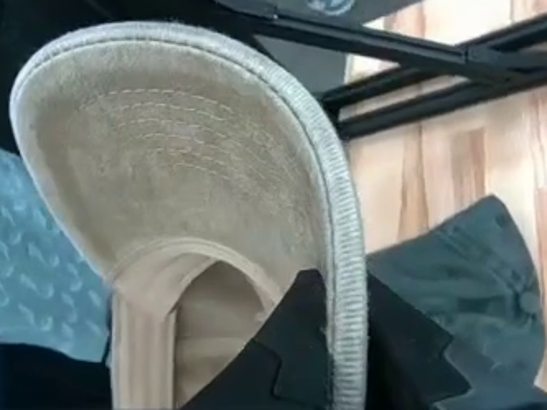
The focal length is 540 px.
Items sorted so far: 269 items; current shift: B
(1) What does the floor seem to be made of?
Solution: Wood or wood-look laminate
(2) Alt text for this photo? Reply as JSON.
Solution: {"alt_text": "A beige cap seen from below near black gripper fingers, with black rails and a dark grey-green item behind it"}
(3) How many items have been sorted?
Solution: 269 items have been sorted so far.
(4) Depth estimate for the brim at 182,162, please.
Solution: 15 cm
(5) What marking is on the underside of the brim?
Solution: Curved rows of stitching
